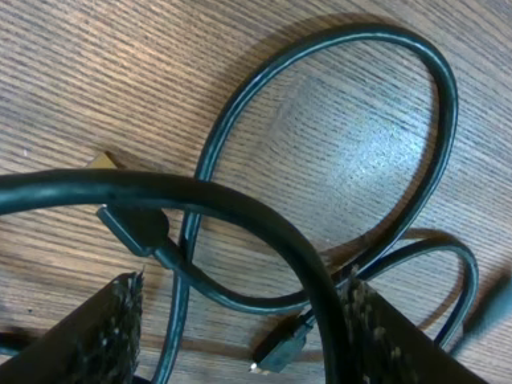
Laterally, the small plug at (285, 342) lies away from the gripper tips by 1.7 cm to the right.
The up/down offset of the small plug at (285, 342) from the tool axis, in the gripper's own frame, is 8.5 cm down.
